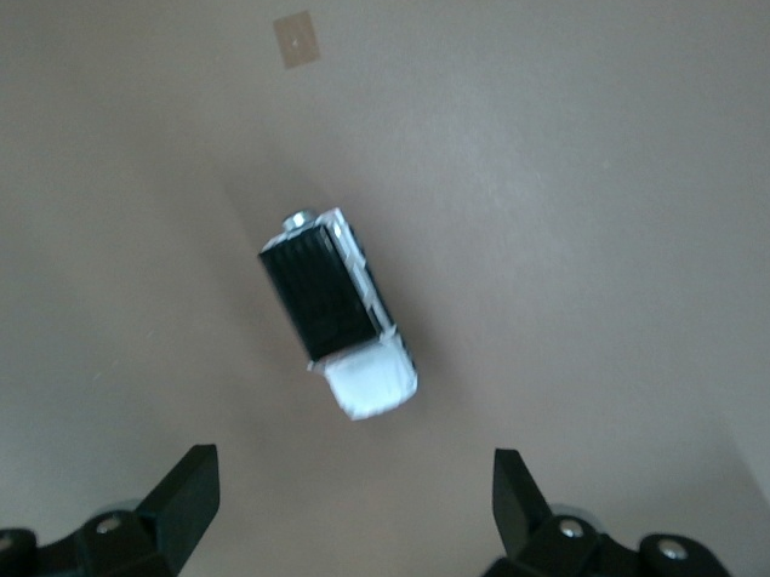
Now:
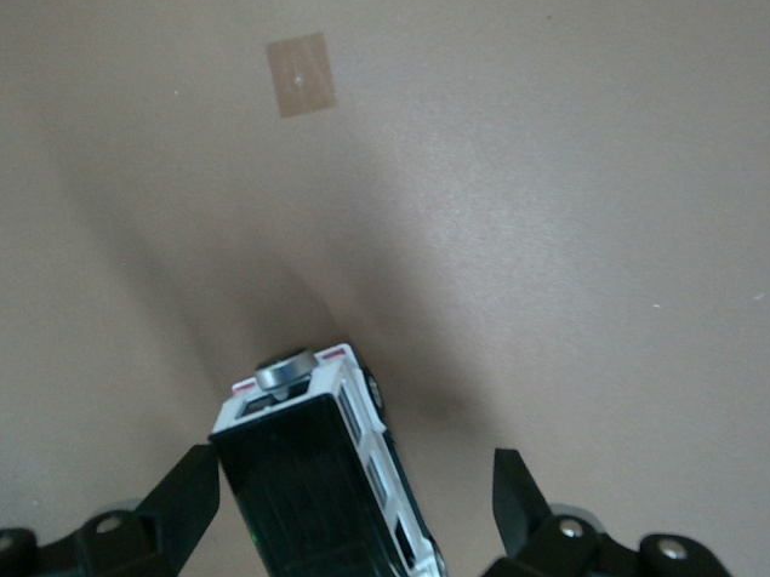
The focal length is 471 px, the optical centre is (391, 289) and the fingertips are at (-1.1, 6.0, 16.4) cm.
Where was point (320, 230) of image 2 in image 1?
[315, 138]
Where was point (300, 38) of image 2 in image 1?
[294, 15]
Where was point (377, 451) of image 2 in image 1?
[358, 268]
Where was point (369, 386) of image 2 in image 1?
[353, 236]
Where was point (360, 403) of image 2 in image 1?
[346, 238]
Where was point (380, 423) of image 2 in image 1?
[362, 259]
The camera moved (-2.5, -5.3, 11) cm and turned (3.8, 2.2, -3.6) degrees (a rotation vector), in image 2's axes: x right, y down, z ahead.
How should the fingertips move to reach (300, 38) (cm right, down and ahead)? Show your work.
Same point in image 1: (294, 15)
Lens distortion: small, but the point shifts too little to triangulate reliably
Estimated depth ≈ 18.4 cm
Right of the camera = (x - centre x) · depth / focal length = (300 - 391) · 18.4 / 471 = -3.6 cm
Down from the camera = (y - centre y) · depth / focal length = (38 - 289) · 18.4 / 471 = -9.8 cm
From the fingertips = (right, down, depth) - fingertips = (-3.6, -9.8, 18.4) - (-1.1, 6.0, 16.4) = (-2.5, -15.8, 2.0) cm
Between the fingers? no
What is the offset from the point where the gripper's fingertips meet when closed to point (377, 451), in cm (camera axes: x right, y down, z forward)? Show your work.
Same point in image 1: (358, 268)
Lens distortion: small
Without the rotation = (358, 268) rotated by (-3.8, -2.2, 3.6) degrees = (340, 297)
Shift in y = 297 - 451 = -154 px
Pixels from centre = 297 - 289 = 8 px
Depth = (focal length · move down - pixels from centre · move ahead) / shift = (471 · (-5.3) - 8 · 11) / (-154) = (-2496.3 - 88) / (-154) = -2584.3 / (-154) = 16.8 cm
Right of the camera = (x - centre x) · depth / focal length = (377 - 391) · 16.8 / 471 = -0.5 cm
Down from the camera = (y - centre y) · depth / focal length = (451 - 289) · 16.8 / 471 = 5.8 cm
From the fingertips = (right, down, depth) - fingertips = (-0.5, 5.8, 16.8) - (-1.1, 6.0, 16.4) = (0.6, -0.2, 0.4) cm
Between the fingers? yes
